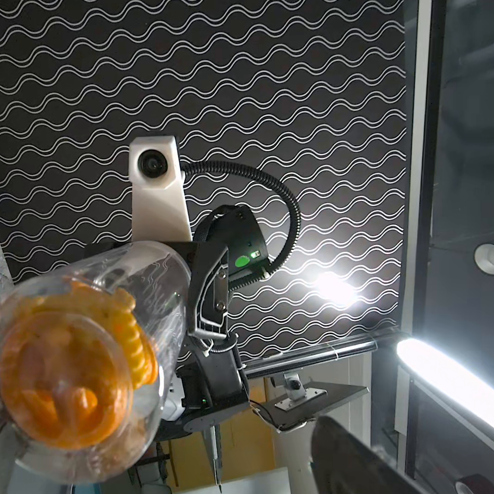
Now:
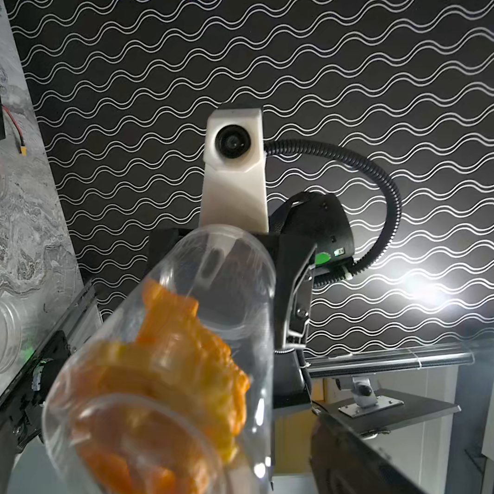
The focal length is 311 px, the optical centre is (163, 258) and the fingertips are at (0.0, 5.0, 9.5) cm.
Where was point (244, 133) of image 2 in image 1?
[161, 157]
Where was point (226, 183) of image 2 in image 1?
[152, 200]
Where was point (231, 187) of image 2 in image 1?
[157, 203]
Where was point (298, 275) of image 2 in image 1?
[210, 273]
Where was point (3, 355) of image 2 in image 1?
out of view
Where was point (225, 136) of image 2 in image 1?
[146, 159]
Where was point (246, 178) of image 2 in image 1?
[168, 195]
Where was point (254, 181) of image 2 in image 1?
[175, 197]
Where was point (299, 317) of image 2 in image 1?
[219, 310]
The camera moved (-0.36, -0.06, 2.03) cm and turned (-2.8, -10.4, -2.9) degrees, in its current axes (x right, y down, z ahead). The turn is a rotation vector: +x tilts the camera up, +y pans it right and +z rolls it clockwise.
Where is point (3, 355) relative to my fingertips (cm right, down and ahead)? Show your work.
Match in image 1: out of view, so can't triangulate
Estimated depth ≈ 28.3 cm
Right of the camera ≈ -14.6 cm
Down from the camera ≈ 8.3 cm
Offset = (right, down, depth) - fingertips = (-14.6, 8.3, 28.3) - (0.0, 5.0, 9.5) = (-14.6, 3.3, 18.8) cm
Would closing now pinch that exact spot? no
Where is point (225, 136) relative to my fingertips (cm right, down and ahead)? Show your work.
Match in image 1: (146, 159)
Lens distortion: small, but non-square pixels can throw off triangulation
Estimated depth ≈ 21.3 cm
Right of the camera ≈ 4.3 cm
Down from the camera ≈ -7.8 cm
Offset = (right, down, depth) - fingertips = (4.3, -7.8, 21.3) - (0.0, 5.0, 9.5) = (4.3, -12.8, 11.8) cm
Would closing now pinch that exact spot? no
